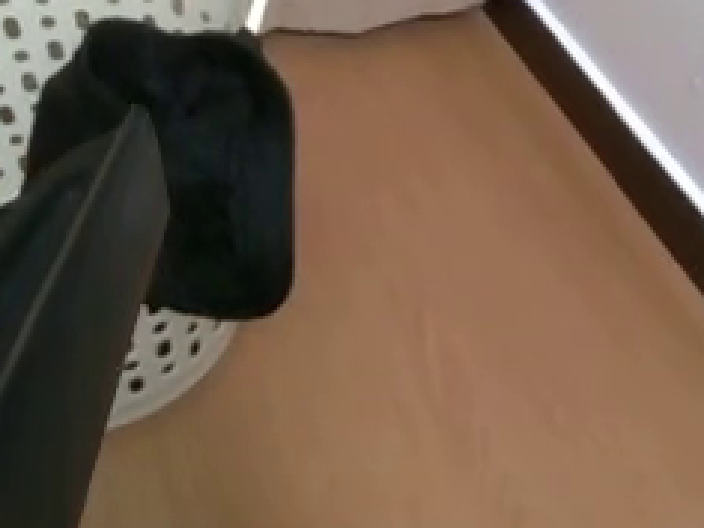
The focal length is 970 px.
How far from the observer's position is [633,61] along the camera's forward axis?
3.457ft

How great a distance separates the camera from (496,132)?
1.22 m

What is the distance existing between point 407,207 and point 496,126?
0.609 ft

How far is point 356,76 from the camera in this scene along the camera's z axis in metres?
1.31

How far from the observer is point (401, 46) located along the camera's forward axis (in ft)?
4.44

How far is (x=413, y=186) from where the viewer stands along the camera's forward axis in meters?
1.16

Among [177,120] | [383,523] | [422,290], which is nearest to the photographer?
[177,120]

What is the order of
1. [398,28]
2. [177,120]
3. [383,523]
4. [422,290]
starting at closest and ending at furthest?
[177,120]
[383,523]
[422,290]
[398,28]

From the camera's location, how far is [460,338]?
100.7cm

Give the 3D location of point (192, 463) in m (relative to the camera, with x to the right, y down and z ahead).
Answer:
(-0.143, 0.183, 0.927)

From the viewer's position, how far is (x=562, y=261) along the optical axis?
42.17 inches

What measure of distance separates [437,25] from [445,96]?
0.553 ft

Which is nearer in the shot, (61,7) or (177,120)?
(177,120)

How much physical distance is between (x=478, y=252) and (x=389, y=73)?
0.35 meters

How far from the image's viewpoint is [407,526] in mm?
875

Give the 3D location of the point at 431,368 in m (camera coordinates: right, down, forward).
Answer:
(0.082, 0.104, 0.983)

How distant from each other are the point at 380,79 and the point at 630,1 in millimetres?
388

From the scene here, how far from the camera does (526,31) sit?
1.27m

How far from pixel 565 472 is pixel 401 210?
0.37m

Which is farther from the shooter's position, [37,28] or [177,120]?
[37,28]

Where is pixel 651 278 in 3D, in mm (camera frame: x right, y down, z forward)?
(332, 17, 1049)

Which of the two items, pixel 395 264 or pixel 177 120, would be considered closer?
pixel 177 120

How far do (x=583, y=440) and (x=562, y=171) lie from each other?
14.65 inches
